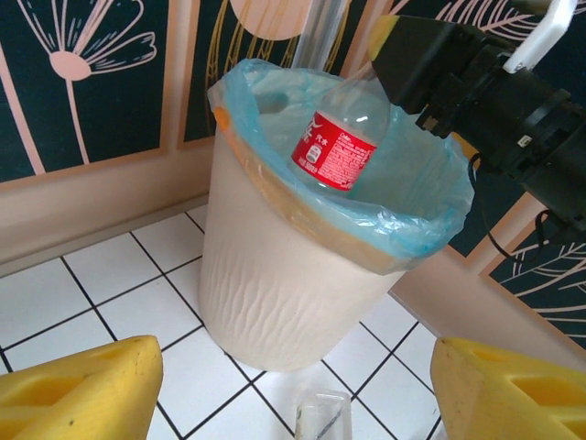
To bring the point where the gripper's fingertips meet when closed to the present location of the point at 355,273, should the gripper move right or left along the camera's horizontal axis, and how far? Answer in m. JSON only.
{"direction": "right", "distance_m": 0.050}

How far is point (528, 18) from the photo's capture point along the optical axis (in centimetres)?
43.9

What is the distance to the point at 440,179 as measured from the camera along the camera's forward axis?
16.00 inches

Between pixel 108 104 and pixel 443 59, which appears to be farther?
pixel 108 104

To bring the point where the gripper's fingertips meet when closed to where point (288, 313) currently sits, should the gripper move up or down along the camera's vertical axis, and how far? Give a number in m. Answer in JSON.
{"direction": "down", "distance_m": 0.053}

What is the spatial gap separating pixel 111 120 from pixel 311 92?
0.263m

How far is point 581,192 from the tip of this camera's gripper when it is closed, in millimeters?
211

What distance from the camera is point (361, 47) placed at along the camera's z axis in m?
0.589

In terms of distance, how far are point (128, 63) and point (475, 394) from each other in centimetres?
49.1

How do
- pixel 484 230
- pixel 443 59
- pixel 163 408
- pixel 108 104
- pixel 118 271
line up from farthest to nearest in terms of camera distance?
pixel 484 230 → pixel 118 271 → pixel 108 104 → pixel 163 408 → pixel 443 59

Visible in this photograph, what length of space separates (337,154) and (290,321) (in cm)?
17.0

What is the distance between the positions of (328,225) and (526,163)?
0.134 meters

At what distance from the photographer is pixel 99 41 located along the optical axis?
399mm

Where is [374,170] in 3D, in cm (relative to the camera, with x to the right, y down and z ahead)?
(11.1, -6.9, 47.9)

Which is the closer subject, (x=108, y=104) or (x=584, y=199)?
(x=584, y=199)

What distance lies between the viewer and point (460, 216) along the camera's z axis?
30.5 cm

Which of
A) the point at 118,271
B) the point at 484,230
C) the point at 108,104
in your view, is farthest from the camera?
the point at 484,230

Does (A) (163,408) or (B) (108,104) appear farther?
(B) (108,104)

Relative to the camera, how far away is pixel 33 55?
0.364 metres

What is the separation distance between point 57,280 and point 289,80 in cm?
39.6

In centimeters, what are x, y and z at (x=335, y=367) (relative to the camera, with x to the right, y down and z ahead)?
(6.2, 20.2, 50.2)

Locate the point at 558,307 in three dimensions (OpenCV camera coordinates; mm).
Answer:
(388, 124, 519)

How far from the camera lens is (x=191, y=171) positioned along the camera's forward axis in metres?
0.644

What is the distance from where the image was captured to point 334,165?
0.974 ft

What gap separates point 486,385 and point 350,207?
0.631 ft

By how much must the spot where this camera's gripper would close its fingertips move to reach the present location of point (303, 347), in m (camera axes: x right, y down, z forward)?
(0.012, 0.108, 0.316)

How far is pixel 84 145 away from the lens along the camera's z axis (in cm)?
46.6
